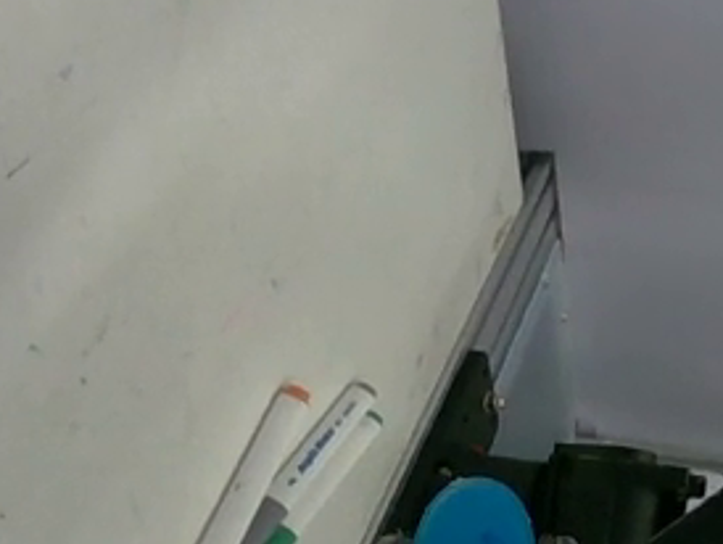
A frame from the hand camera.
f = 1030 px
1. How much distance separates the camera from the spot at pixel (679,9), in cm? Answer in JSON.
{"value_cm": 65.6}
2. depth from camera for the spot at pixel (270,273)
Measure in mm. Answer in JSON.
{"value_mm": 422}
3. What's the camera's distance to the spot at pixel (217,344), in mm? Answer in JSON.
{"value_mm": 391}
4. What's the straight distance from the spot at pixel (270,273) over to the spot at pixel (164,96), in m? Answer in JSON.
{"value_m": 0.093}
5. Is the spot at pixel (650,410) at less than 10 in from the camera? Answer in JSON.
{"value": false}
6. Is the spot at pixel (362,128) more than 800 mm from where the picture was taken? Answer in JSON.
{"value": false}
